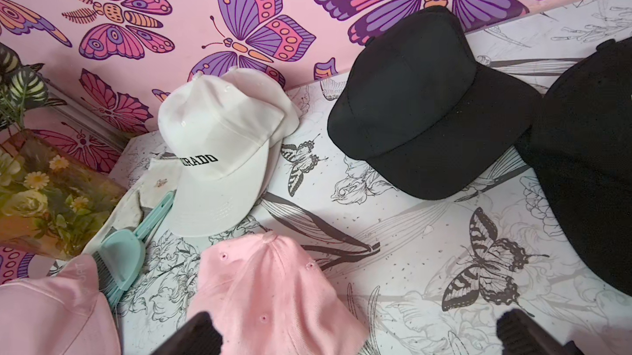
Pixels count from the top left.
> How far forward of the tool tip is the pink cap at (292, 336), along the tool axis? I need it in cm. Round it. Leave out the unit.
8
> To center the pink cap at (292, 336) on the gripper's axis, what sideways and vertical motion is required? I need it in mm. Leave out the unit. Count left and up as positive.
[51, -127]
